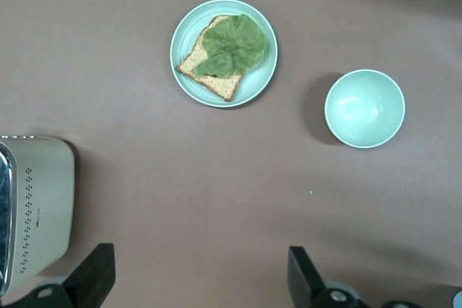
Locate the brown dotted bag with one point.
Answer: I'd need a view that shows the brown dotted bag, and this one doesn't.
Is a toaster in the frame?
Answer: Yes
